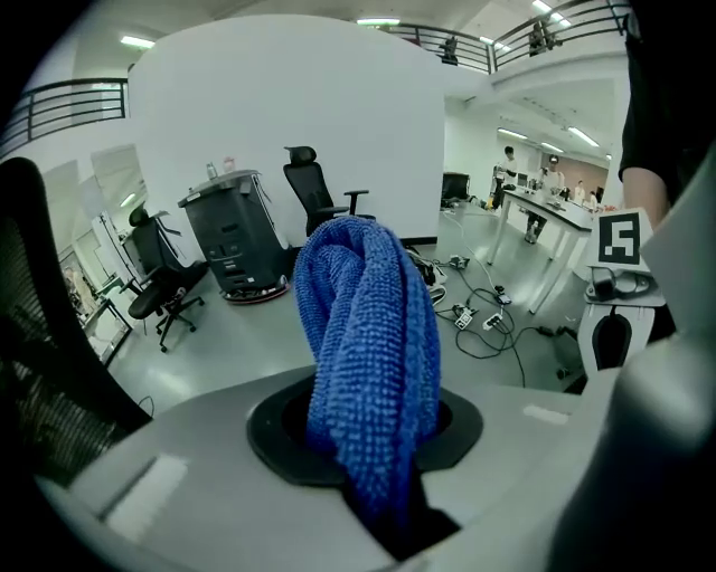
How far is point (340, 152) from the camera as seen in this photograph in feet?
4.295

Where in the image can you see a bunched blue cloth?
[368, 346]

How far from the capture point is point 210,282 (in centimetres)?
168.7

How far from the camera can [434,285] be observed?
1277mm

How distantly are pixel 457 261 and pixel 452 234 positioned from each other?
33.70 inches

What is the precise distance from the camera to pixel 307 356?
3.140ft

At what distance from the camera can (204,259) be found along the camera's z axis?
1871mm

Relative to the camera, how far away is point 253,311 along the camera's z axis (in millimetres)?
1275

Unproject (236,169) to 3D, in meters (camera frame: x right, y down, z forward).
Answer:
(-1.149, -1.045, 1.193)

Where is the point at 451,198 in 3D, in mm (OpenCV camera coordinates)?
(2106, -1898, 3366)

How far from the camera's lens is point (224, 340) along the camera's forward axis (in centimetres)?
105.1

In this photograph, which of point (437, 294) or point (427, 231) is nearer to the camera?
point (437, 294)

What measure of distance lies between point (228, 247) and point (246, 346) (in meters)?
0.748

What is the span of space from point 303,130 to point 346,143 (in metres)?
0.400

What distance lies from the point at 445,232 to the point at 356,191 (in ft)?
4.598

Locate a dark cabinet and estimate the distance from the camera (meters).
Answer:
[229, 241], 1.057 meters

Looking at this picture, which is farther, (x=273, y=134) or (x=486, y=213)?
(x=486, y=213)

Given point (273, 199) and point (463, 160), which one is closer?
point (273, 199)

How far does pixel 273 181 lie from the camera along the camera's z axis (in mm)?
1383
